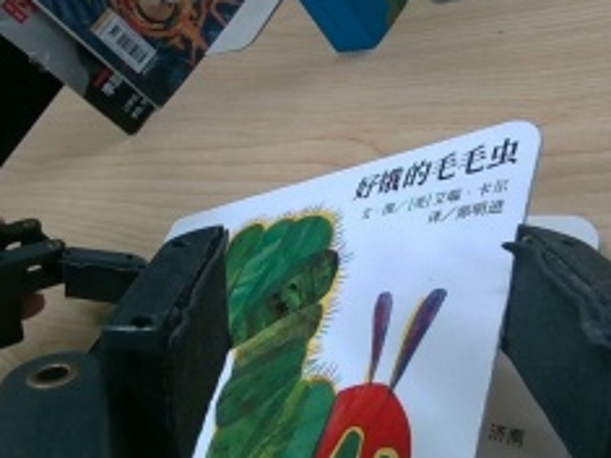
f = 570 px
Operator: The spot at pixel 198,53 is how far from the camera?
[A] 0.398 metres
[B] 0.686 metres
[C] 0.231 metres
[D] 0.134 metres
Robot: [A] 0.398 metres
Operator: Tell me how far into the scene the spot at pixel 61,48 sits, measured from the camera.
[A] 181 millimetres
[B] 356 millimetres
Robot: [B] 356 millimetres
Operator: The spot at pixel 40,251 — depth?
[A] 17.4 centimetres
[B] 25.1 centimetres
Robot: [B] 25.1 centimetres
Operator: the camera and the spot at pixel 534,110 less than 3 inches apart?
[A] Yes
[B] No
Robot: [B] No
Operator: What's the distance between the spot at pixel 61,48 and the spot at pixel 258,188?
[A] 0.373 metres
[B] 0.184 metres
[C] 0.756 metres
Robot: [B] 0.184 metres
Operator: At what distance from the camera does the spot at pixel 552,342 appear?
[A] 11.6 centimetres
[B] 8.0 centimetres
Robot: [B] 8.0 centimetres
